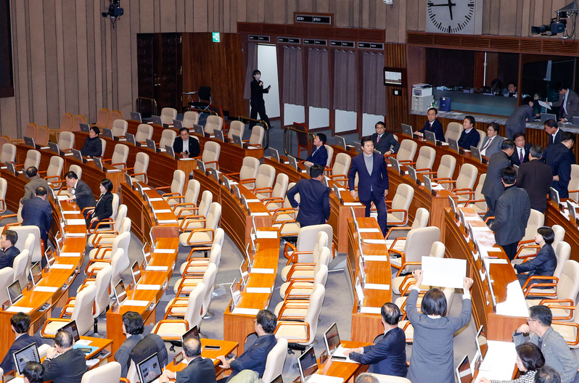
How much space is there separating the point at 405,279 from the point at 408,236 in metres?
0.78

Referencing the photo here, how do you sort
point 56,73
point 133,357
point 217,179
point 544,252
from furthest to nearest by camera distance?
point 56,73 → point 217,179 → point 544,252 → point 133,357

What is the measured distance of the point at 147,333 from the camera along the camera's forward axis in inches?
364

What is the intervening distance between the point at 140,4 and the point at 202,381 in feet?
54.3

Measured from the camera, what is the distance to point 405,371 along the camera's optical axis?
7.73m

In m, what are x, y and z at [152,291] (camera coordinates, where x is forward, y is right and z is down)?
(10.06, -1.53, 1.12)

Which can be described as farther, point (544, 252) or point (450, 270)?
point (544, 252)

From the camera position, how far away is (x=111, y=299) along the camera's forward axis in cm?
1055

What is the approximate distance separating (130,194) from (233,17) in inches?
375

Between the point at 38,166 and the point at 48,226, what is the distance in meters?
4.78

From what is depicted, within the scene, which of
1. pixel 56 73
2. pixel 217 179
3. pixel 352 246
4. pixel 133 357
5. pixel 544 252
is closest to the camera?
pixel 133 357

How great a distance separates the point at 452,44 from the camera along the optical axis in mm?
18607

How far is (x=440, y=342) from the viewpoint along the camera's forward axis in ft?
24.1

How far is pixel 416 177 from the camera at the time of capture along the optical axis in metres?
13.5

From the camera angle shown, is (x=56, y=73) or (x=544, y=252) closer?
(x=544, y=252)

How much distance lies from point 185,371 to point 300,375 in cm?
101

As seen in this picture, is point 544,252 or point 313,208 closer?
point 544,252

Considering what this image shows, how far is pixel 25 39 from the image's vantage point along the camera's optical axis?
67.4 feet

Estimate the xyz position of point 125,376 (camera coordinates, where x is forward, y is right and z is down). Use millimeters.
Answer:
(8087, -1484, 1678)

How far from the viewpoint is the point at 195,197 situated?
13939mm

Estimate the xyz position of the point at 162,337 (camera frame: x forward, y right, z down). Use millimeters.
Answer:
(8966, -1270, 1460)

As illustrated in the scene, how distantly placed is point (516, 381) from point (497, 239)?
12.9ft

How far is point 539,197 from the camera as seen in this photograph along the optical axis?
11213 mm
